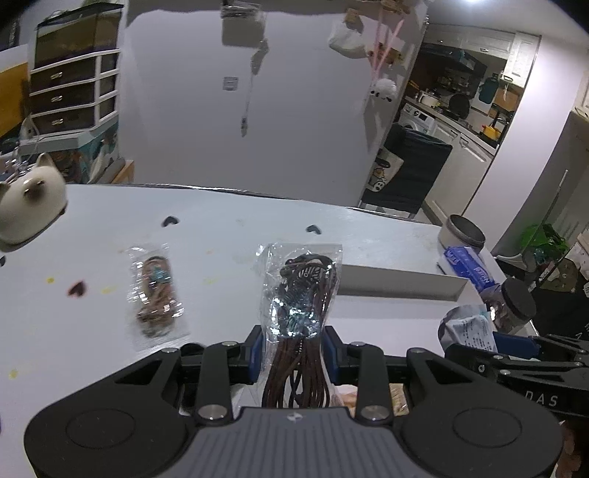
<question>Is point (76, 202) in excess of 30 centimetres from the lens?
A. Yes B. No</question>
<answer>A</answer>
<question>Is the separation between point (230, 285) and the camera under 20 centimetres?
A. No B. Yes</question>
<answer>A</answer>
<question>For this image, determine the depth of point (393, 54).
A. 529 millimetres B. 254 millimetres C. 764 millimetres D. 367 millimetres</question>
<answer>C</answer>
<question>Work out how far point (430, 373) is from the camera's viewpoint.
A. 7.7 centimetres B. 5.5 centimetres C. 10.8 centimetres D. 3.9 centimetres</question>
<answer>A</answer>
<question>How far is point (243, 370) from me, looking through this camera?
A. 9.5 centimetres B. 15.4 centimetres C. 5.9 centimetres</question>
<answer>A</answer>
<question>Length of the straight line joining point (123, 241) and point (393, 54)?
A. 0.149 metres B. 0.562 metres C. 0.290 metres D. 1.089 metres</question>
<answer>D</answer>
